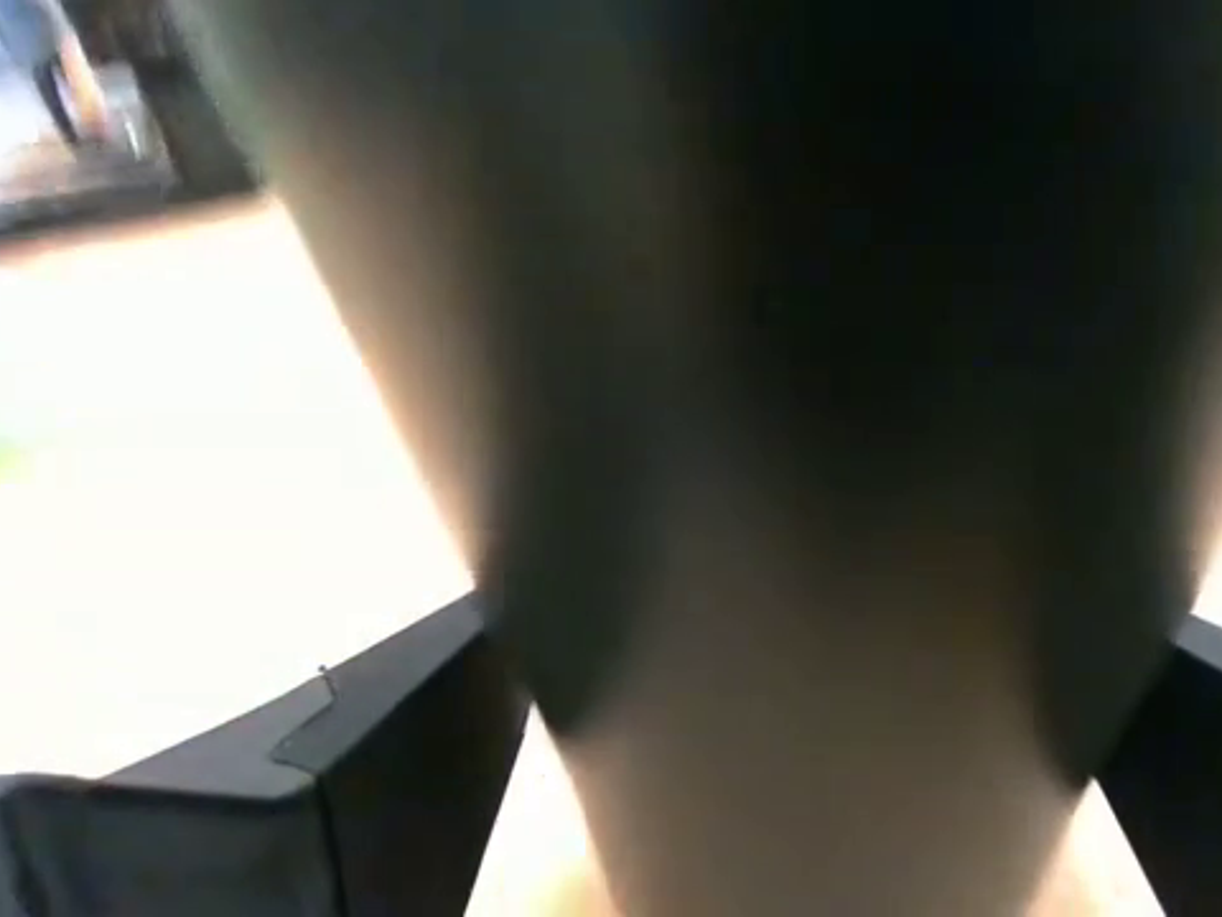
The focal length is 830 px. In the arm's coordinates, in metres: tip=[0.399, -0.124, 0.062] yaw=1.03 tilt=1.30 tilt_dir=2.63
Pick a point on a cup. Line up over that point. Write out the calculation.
Cup: pixel (836, 383)
Where the gripper would land: (799, 880)
Gap right in the picture ≈ 0.001 m
Gap up in the picture ≈ -0.037 m (measured parallel to the ground, though from here the point appears above the landing spot)
Picture right, in the arm's axes = (cos(yaw), sin(yaw)) = (cos(1.03), sin(1.03)) = (0.515, 0.857)
Picture up, in the arm's axes = (-sin(yaw), cos(yaw)) = (-0.857, 0.515)
Move = gap right * picture right + gap up * picture up = 0.001 * (0.515, 0.857) + (-0.037) * (-0.857, 0.515) = (0.032, -0.018) m
New position = tip + move = (0.399, -0.124) + (0.032, -0.018) = (0.431, -0.142) m
Distance to move = sqrt(0.032^2 + (-0.018)^2) = 0.037 m
Lined up to begin with (within 0.02 m)? 0.037 >= 0.02, so no
